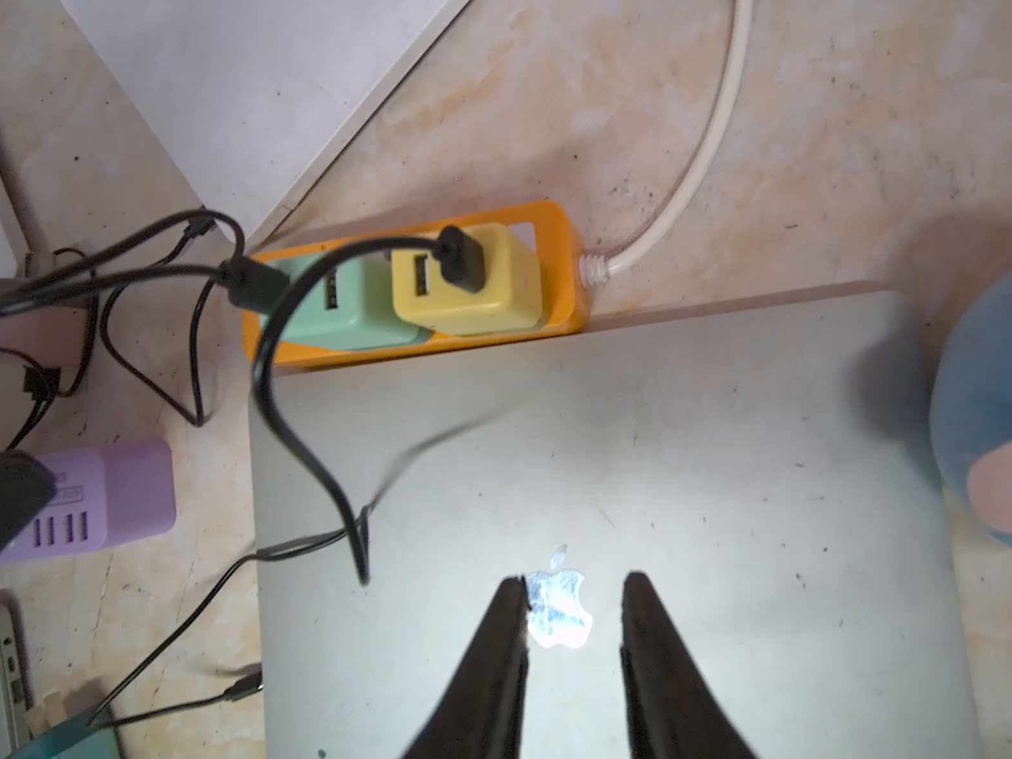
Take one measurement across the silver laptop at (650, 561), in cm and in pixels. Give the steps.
Actual size ≈ 30.2 cm
Opposite edges: (259, 614), (947, 522)
Size in pixels = √((947 − 259)² + (614 − 522)²) = 694 px
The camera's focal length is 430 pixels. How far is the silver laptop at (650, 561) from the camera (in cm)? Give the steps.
Depth = focal length × actual size ÷ size in pixels = 430 × 30.2 ÷ 694 = 18.7 cm
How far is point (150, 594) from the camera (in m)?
0.24
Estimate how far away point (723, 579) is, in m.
0.17
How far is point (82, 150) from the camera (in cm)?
27.3
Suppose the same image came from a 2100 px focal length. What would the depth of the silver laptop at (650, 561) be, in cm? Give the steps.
Depth = focal length × actual size ÷ size in pixels = 2100 × 30.2 ÷ 694 = 91.4 cm
